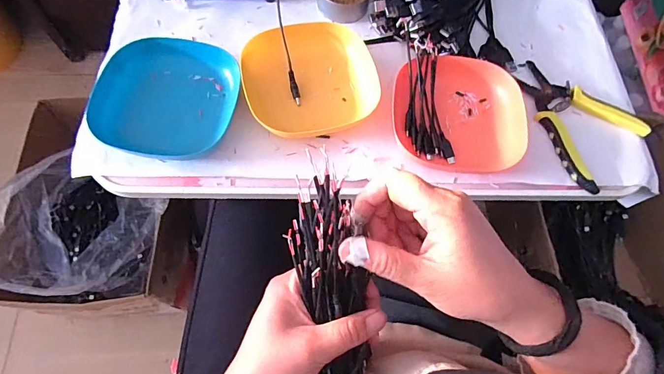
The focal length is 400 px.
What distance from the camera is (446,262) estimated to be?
0.244 meters

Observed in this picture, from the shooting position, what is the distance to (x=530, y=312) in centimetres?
24.8

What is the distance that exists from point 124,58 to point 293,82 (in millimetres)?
178

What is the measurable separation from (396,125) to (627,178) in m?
0.250

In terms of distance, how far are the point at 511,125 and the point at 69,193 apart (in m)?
0.725

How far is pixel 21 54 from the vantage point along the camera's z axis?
105.6cm

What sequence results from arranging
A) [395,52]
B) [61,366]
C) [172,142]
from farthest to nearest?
[61,366], [395,52], [172,142]

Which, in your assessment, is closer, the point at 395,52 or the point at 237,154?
the point at 237,154

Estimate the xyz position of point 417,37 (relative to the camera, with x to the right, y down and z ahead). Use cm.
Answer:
(9.6, -16.7, 44.7)

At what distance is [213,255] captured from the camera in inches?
16.40

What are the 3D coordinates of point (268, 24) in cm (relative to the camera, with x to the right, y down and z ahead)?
(-7.8, -19.9, 48.8)

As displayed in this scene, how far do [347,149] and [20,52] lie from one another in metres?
1.104

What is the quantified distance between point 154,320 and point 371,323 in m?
0.703

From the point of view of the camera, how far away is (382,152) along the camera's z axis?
16.50 inches

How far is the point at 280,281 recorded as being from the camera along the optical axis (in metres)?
0.288

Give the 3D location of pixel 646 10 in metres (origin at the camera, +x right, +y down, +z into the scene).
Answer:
(0.682, -0.383, 0.866)

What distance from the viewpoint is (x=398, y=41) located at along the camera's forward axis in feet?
1.569

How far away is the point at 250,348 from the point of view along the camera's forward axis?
0.898 feet

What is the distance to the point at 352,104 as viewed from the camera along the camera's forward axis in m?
0.441

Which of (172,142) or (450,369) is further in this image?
(172,142)

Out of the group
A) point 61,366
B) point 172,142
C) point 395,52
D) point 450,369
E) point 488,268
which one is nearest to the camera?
point 488,268

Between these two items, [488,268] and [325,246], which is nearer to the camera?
[488,268]
